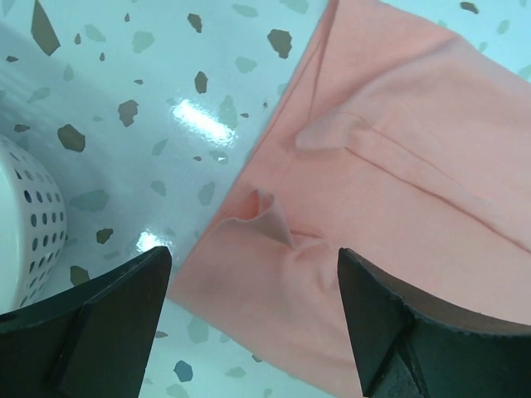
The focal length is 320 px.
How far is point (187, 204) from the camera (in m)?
0.213
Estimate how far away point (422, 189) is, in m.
0.227
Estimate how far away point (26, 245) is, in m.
0.124
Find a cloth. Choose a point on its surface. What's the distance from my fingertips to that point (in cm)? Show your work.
Where the fingertips would meet: pixel (252, 255), depth ≈ 14.8 cm
Cloth: pixel (392, 157), depth ≈ 22.3 cm
Ahead = object depth − fingertip depth = 22.3 − 14.8 = 7.5 cm
Right of the fingertips ≈ 9.2 cm
Down from the fingertips ≈ -5.5 cm
Distance = √(ahead² + right² + down²) = √(7.5² + 9.2² + (-5.5)²) = 13.1 cm
